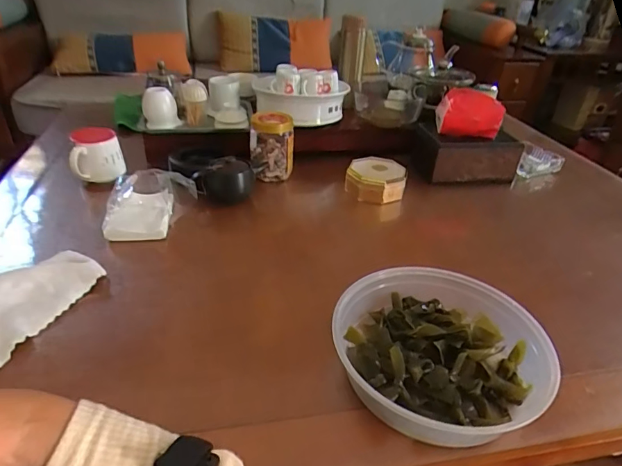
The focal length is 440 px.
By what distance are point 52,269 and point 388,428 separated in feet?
1.59

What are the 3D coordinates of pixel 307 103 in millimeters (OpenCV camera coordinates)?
(-9, -293, 1000)

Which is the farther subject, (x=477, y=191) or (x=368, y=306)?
(x=477, y=191)

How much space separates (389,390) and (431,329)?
104mm

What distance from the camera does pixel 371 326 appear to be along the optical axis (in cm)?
58.8

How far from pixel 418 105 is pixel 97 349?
86.7cm

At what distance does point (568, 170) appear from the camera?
1.05 m

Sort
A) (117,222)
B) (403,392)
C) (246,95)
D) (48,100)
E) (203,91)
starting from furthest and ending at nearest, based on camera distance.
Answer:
(48,100)
(246,95)
(203,91)
(117,222)
(403,392)

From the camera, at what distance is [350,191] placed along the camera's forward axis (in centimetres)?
92.0

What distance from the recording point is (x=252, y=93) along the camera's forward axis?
1.14 m

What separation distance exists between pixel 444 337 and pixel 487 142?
590mm

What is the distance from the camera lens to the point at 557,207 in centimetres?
96.7

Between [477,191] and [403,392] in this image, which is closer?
[403,392]

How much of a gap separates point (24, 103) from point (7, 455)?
68.40 inches

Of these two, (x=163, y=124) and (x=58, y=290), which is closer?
(x=58, y=290)

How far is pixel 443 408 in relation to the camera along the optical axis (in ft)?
1.54

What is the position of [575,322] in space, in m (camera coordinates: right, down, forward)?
(0.375, 0.127, 0.626)

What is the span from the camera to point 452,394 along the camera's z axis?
0.48m

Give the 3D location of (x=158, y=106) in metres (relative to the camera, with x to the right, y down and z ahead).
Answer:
(-0.334, -0.278, 0.969)

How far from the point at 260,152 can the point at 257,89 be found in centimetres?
24.2

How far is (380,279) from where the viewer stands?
592 millimetres

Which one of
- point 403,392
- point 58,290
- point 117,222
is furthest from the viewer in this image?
point 117,222

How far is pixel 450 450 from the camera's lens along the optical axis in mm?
447
